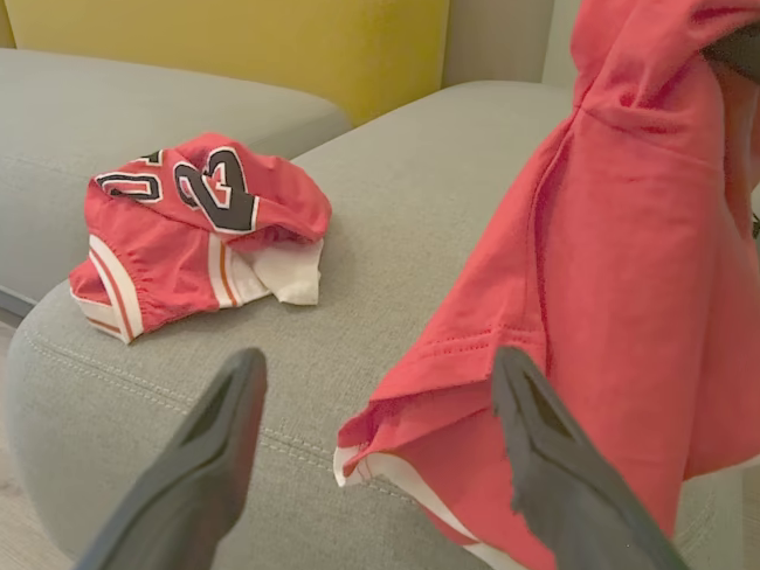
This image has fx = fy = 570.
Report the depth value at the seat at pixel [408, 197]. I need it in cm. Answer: 56.8 cm
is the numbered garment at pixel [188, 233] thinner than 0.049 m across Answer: Nope
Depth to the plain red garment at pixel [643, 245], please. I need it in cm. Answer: 17.5 cm
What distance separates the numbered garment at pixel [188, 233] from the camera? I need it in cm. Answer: 40.1 cm
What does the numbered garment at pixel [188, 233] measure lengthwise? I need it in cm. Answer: 18.3 cm
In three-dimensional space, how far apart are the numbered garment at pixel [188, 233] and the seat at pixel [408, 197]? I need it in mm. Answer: 237 mm
